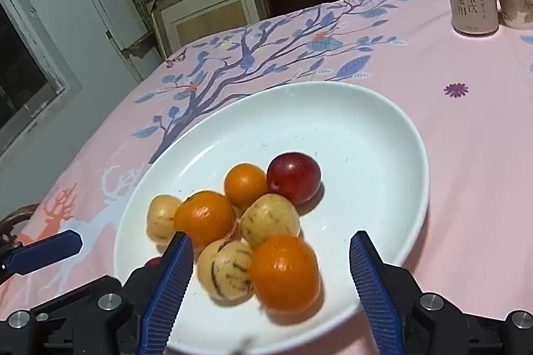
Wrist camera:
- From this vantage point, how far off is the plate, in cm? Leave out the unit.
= 25.9
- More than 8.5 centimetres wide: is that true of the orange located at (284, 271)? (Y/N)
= N.
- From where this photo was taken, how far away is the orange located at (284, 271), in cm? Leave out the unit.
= 16.2
